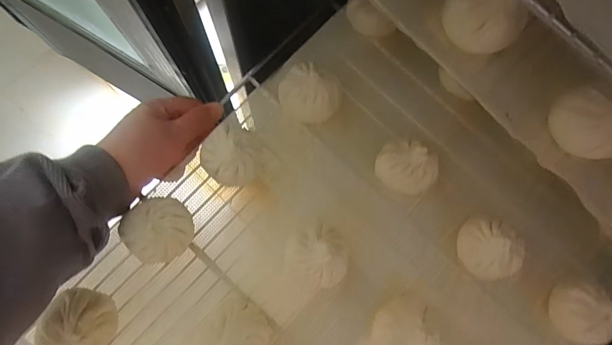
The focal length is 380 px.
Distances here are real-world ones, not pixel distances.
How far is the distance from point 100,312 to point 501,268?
321mm

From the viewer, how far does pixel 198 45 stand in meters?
0.335

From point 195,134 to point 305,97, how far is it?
0.102m

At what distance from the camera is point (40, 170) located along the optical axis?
0.245 meters

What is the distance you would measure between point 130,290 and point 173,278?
0.038 metres

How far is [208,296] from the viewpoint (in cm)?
32.7

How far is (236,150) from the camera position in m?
0.304

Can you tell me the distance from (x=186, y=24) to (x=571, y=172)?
0.992 feet

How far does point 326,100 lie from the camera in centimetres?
32.8

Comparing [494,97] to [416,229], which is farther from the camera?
[416,229]

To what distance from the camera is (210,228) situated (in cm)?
48.8

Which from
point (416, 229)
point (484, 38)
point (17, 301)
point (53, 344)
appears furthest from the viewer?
point (416, 229)

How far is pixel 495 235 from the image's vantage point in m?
0.310

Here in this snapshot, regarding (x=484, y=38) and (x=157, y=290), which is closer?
(x=484, y=38)

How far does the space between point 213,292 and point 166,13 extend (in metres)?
0.227

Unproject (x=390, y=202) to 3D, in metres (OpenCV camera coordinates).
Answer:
(0.077, 0.027, 0.345)

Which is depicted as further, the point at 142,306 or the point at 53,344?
the point at 142,306

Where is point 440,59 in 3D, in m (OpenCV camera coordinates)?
(0.097, -0.082, 0.274)

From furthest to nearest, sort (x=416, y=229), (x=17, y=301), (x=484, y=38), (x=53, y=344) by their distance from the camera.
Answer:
(x=416, y=229) → (x=53, y=344) → (x=484, y=38) → (x=17, y=301)

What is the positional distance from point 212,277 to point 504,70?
0.286 meters

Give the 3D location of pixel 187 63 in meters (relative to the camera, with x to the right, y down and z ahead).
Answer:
(-0.106, -0.098, 0.342)

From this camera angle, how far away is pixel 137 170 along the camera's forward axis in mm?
298

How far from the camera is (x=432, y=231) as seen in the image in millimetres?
347
